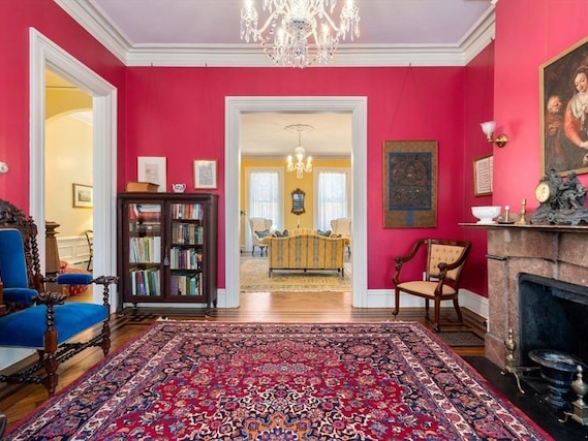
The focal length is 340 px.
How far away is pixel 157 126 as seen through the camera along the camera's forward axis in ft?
14.2

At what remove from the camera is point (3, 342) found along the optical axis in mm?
2124

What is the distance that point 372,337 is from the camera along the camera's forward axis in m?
3.11

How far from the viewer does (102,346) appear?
107 inches

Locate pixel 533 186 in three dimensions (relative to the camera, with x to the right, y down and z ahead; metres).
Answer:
(1.79, -0.25, 2.51)

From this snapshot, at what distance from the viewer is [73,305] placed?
2555 mm

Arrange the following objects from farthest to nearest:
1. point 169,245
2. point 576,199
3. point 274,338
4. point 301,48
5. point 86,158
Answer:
1. point 86,158
2. point 169,245
3. point 274,338
4. point 301,48
5. point 576,199

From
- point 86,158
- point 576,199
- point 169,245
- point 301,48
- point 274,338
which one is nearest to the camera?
point 576,199

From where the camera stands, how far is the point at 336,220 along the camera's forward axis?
10443 millimetres

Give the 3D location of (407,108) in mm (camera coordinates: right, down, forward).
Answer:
(1453, -1426, 4299)

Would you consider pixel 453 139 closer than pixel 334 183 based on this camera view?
Yes

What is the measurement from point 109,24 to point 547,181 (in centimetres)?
437

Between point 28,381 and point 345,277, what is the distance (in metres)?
5.00

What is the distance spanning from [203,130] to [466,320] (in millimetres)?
3863

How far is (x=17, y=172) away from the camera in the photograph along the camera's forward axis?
8.87 feet

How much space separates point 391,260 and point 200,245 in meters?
2.40

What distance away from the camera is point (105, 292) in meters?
2.80

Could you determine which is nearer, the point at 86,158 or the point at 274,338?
the point at 274,338

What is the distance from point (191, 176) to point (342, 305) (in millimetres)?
2565

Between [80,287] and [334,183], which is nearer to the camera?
[80,287]

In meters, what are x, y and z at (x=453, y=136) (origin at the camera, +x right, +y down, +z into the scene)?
(2.04, -1.07, 4.32)

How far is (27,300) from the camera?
2.17 metres

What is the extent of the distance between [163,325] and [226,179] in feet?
6.17
